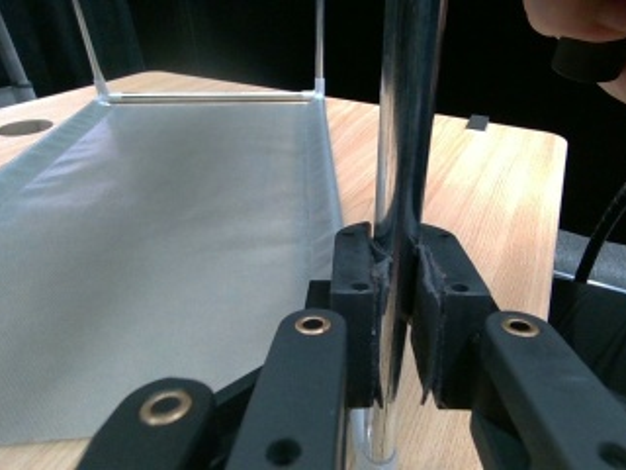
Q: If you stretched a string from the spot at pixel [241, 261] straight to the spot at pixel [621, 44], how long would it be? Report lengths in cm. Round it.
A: 21
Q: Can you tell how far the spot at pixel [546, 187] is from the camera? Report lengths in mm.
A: 338
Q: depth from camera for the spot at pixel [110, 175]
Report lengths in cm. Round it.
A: 37
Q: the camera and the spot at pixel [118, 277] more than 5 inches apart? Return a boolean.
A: True
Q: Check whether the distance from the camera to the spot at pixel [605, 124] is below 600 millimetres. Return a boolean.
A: False
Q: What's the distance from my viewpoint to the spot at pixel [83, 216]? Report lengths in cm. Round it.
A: 31
